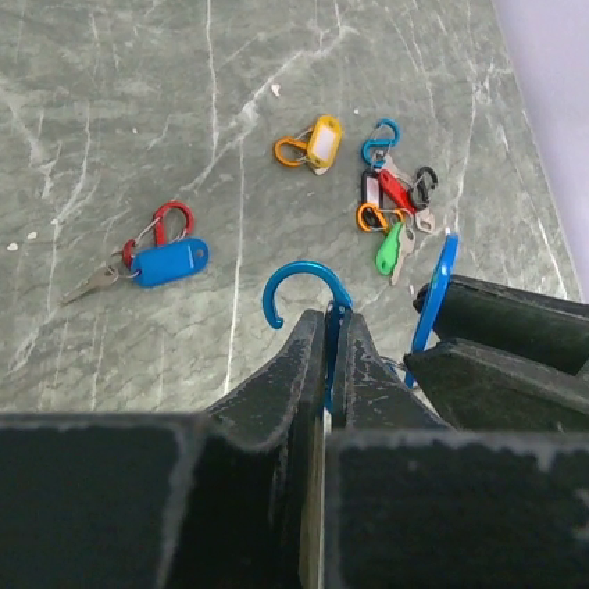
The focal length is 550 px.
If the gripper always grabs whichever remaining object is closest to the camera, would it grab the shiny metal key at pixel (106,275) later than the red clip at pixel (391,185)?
no

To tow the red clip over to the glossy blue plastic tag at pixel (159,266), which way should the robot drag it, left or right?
left

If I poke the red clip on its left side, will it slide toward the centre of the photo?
no

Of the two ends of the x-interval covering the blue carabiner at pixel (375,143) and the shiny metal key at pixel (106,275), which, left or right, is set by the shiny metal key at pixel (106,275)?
left

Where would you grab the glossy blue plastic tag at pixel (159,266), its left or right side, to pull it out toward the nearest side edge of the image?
left

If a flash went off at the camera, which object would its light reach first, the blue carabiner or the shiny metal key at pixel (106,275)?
the shiny metal key

